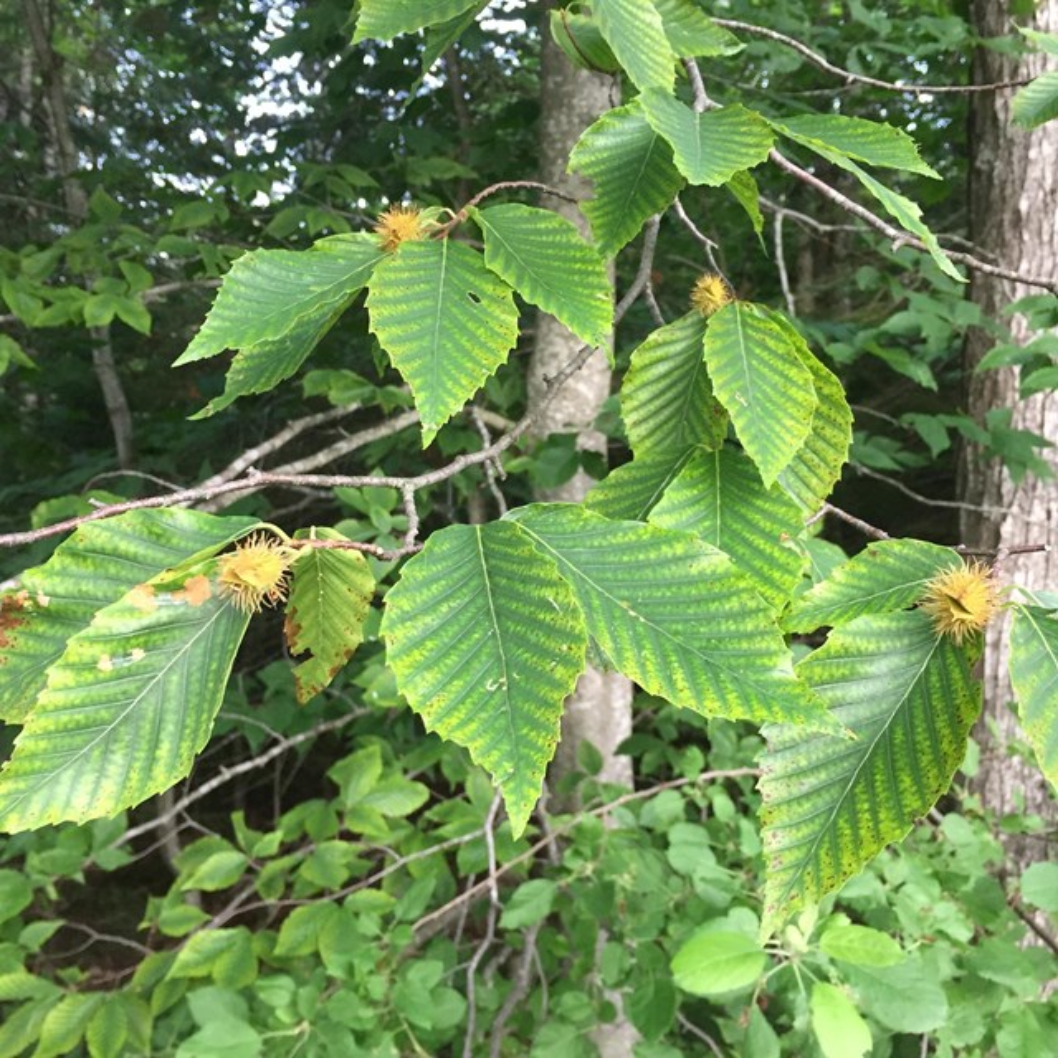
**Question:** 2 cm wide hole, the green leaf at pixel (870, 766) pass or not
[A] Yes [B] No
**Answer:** [B] No

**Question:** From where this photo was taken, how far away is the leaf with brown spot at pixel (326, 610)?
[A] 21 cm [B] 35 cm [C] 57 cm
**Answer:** [B] 35 cm

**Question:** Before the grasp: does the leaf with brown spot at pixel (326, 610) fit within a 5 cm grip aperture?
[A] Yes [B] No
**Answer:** [A] Yes

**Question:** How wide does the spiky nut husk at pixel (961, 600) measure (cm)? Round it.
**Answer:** 2 cm

